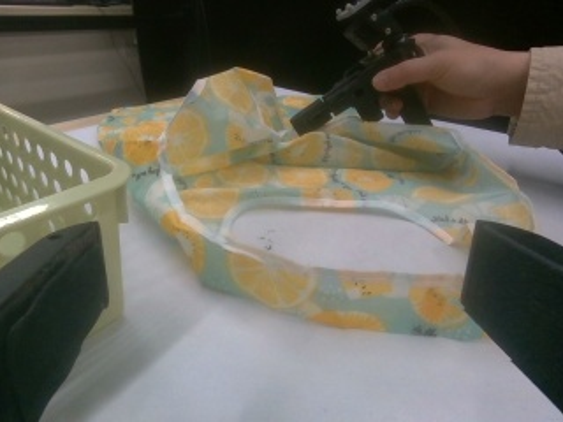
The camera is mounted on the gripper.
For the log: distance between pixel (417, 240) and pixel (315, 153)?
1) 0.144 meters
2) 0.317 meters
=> 1
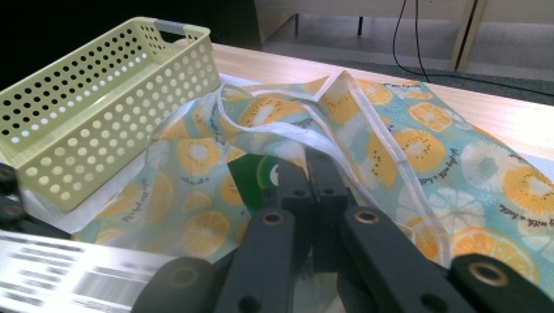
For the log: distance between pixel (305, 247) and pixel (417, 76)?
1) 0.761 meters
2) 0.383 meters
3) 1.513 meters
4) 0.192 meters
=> 3
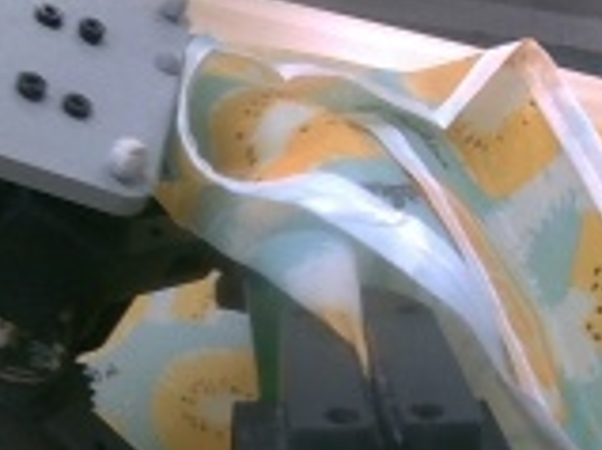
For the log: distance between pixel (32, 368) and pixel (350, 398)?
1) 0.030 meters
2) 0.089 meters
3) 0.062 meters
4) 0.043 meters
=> 2
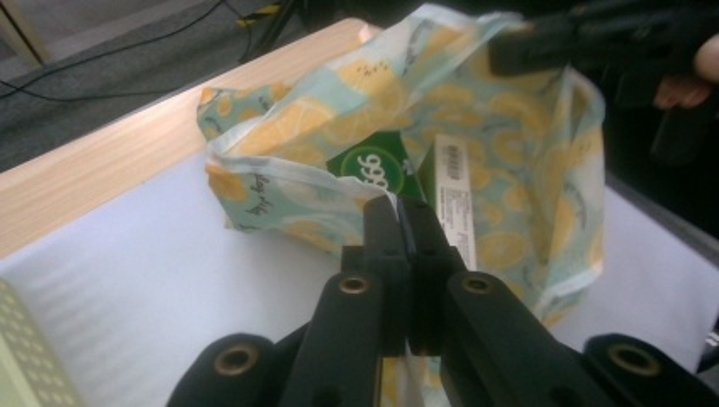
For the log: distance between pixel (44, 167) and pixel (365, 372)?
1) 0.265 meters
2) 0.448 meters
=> 2
